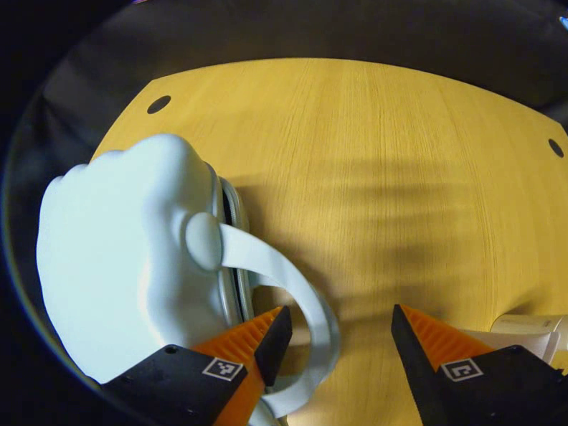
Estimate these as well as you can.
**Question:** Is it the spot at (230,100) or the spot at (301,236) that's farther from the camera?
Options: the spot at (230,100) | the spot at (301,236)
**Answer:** the spot at (230,100)

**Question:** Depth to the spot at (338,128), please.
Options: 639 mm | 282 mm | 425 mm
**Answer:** 282 mm

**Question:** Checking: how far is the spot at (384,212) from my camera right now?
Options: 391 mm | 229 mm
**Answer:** 229 mm

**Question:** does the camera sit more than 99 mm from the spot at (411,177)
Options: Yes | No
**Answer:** Yes

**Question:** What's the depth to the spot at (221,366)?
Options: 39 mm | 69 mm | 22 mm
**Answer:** 69 mm

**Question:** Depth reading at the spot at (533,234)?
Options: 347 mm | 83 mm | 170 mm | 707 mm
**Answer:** 170 mm

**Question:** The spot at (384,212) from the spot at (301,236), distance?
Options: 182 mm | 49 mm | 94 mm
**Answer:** 94 mm

